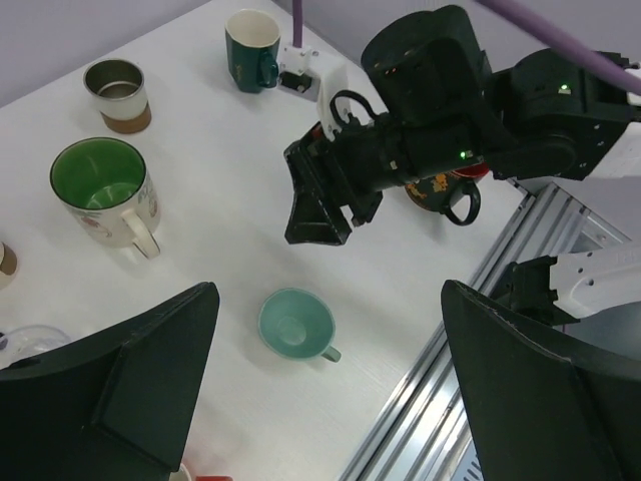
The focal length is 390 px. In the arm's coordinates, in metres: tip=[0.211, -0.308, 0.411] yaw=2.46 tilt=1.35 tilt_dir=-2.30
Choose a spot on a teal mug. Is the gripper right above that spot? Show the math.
Teal mug: pixel (296, 326)
Going straight down, the gripper lands at: (268, 396)
Offset right in the picture ≈ 0.031 m
Offset up in the picture ≈ 0.088 m
Picture right, in the arm's axes = (cos(yaw), sin(yaw)) = (cos(2.46), sin(2.46)) = (-0.777, 0.630)
Picture up, in the arm's axes = (-sin(yaw), cos(yaw)) = (-0.630, -0.777)
Move = offset right * picture right + offset up * picture up = 0.031 * (-0.777, 0.630) + 0.088 * (-0.630, -0.777) = (-0.080, -0.049) m
New position = tip + move = (0.211, -0.308) + (-0.080, -0.049) = (0.131, -0.357) m
Distance to move = sqrt((-0.080)^2 + (-0.049)^2) = 0.094 m
Lined up (within 0.02 m)? 0.094 >= 0.02, so no
